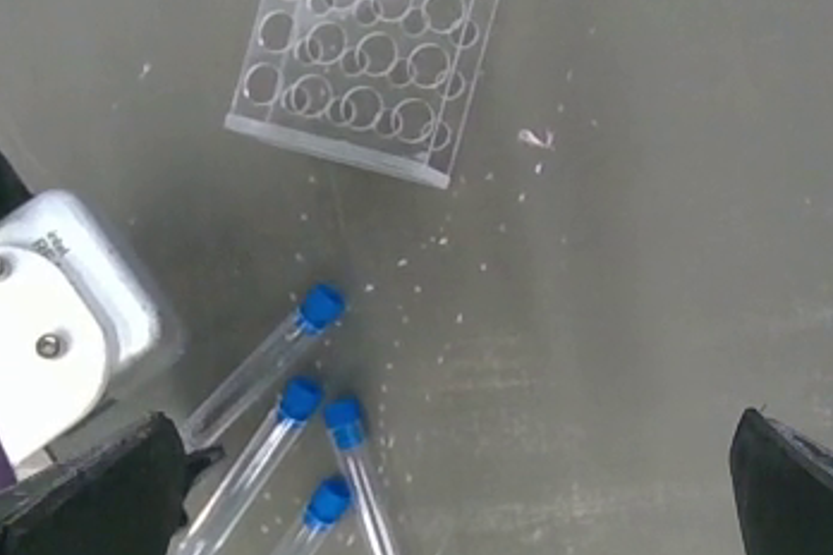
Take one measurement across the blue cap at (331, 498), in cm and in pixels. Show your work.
Physical size ≈ 2.1 cm
Edges: (312, 528), (344, 480)
Apparent size = √((344 - 312)² + (528 - 480)²) = 58 px
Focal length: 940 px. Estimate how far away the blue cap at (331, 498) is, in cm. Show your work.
Depth = focal length × physical size / apparent size = 940 × 2.1 / 58 = 34.0 cm
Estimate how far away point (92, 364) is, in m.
0.19
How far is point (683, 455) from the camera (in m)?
0.33
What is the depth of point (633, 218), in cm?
33.1
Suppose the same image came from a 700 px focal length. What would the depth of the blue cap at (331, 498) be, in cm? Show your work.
Depth = focal length × physical size / apparent size = 700 × 2.1 / 58 = 25.3 cm
